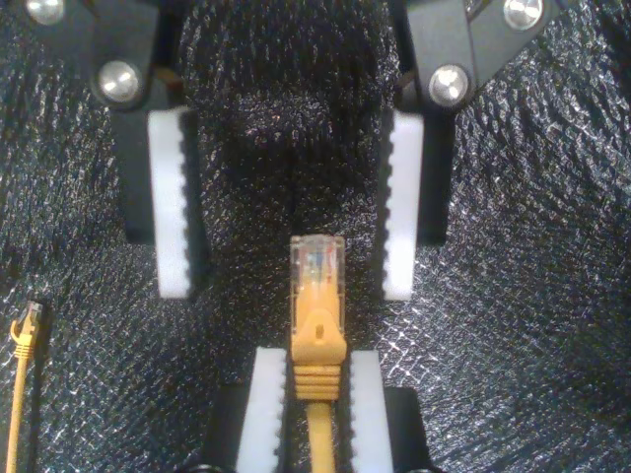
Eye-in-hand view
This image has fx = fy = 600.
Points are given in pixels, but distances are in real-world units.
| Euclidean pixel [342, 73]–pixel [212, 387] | 23 centimeters |
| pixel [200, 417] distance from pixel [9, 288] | 16 centimeters |
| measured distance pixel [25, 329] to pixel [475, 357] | 30 centimeters |
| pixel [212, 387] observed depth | 40 centimeters |
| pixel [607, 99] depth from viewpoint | 41 centimeters |
